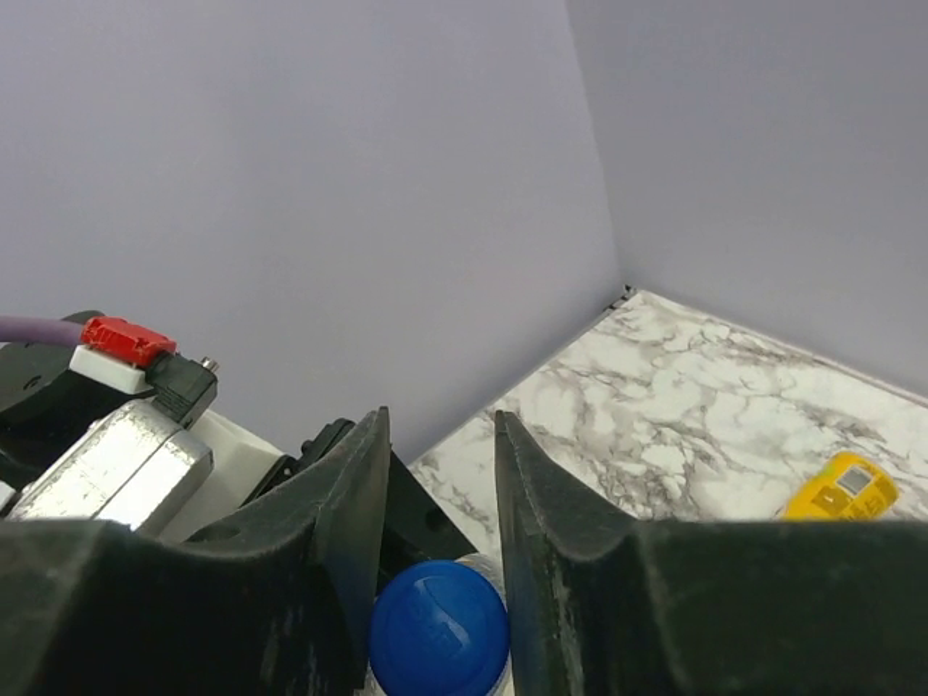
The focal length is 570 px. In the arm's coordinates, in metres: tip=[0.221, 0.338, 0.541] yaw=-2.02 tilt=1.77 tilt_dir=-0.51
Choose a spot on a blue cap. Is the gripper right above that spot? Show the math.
Blue cap: at (440, 624)
Going straight down, the gripper lands: below the picture
Error right in the picture ≈ 0.001 m
Error up in the picture ≈ -0.053 m (as if seen from straight overhead; perspective puts the point's pixel above the landing spot)
Picture right, in the arm's axes = (cos(yaw), sin(yaw)) = (cos(-2.02), sin(-2.02)) = (-0.434, -0.901)
Picture up, in the arm's axes = (-sin(yaw), cos(yaw)) = (0.901, -0.434)
Move = error right × picture right + error up × picture up = 0.001 × (-0.434, -0.901) + (-0.053) × (0.901, -0.434) = (-0.048, 0.022) m
Target = tip + move = (0.221, 0.338) + (-0.048, 0.022) = (0.173, 0.360) m
Distance to move = √((-0.048)² + 0.022²) = 0.053 m
Lined up (within 0.02 m)? 0.053 ≥ 0.02, so no
